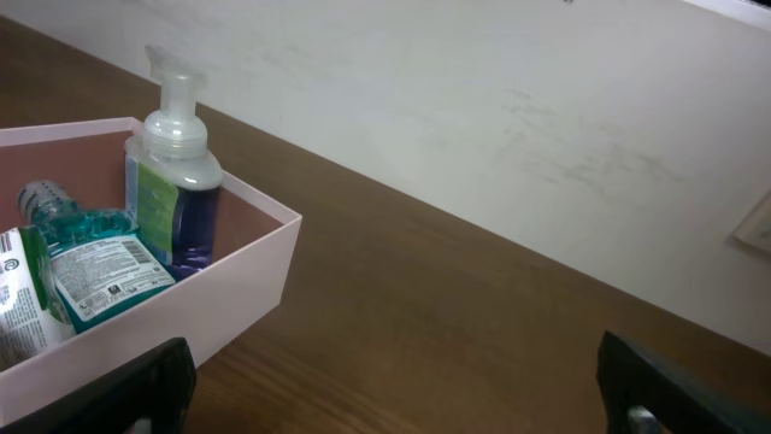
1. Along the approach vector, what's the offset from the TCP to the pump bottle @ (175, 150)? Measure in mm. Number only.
198
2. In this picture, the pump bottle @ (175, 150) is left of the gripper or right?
left
